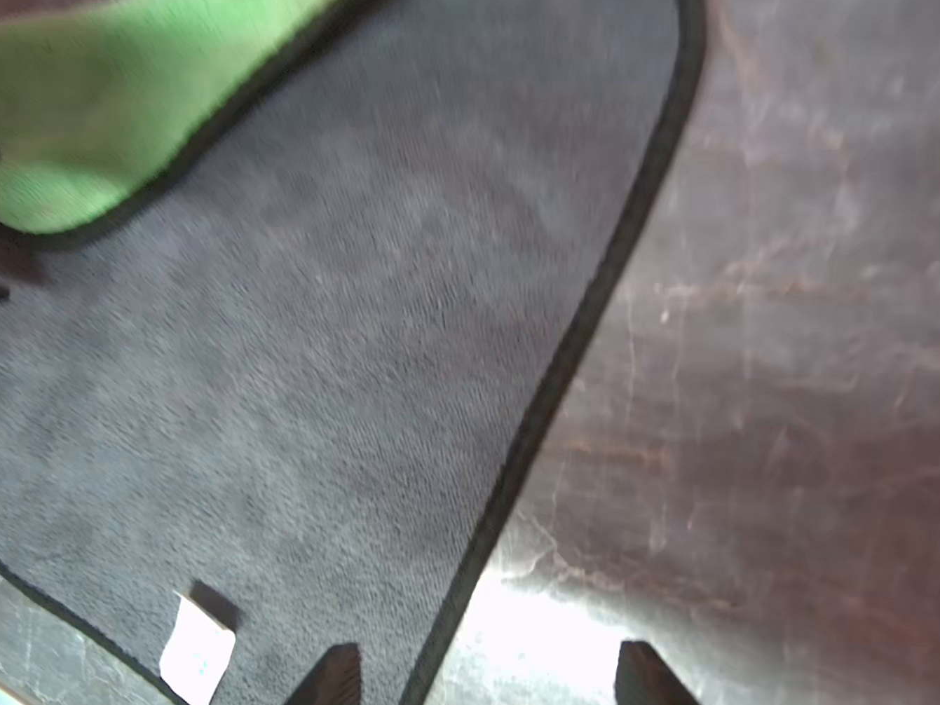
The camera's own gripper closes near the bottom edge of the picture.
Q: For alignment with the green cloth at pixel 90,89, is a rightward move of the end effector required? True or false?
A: false
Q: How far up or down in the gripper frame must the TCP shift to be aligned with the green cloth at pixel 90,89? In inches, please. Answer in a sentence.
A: The TCP, moving up or down in the tool frame to center on the green cloth at pixel 90,89, needs to go 4.3 in up.
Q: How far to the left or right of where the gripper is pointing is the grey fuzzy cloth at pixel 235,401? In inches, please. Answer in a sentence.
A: The arm's lateral step to align the jaws with the grey fuzzy cloth at pixel 235,401 is 3.8 in left.
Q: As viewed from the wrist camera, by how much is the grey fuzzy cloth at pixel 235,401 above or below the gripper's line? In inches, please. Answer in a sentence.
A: Relative to where the jaws point in the wrist view, the grey fuzzy cloth at pixel 235,401 is 0.3 in up.
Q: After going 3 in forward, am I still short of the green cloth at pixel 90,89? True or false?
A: true
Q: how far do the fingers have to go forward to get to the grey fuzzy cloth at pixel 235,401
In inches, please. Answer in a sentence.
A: Projected onto the approach axis, the distance from the fingertips to the grey fuzzy cloth at pixel 235,401 comes to 3.9 in.
